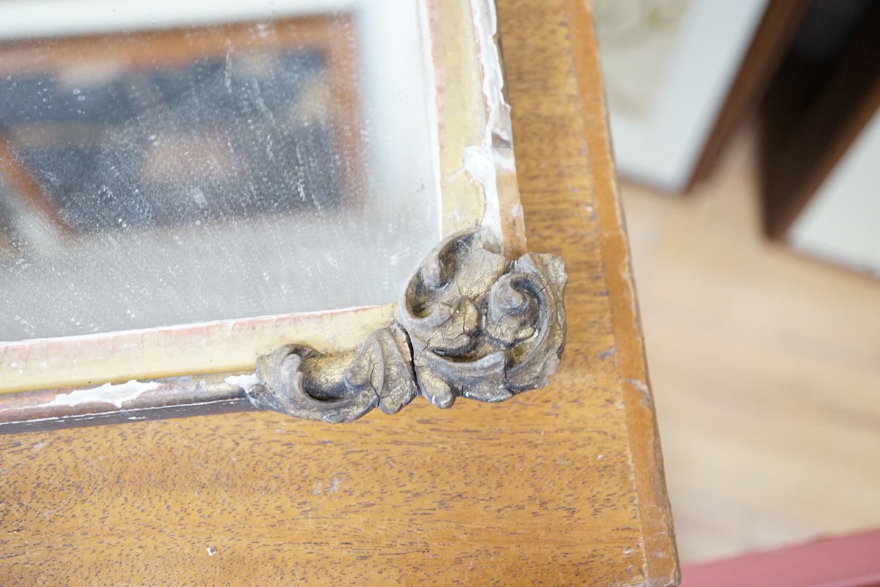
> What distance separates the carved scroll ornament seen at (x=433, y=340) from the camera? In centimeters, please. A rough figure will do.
roughly 32 centimeters
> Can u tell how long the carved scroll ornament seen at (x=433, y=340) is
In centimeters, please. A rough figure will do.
roughly 12 centimeters
